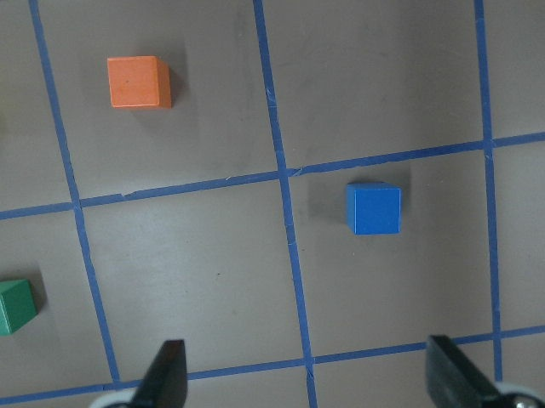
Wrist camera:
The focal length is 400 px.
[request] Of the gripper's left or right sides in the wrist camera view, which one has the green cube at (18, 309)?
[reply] Left.
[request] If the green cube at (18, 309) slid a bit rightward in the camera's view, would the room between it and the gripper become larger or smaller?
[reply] Smaller.
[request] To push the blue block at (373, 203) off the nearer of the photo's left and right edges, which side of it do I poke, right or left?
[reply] Left.
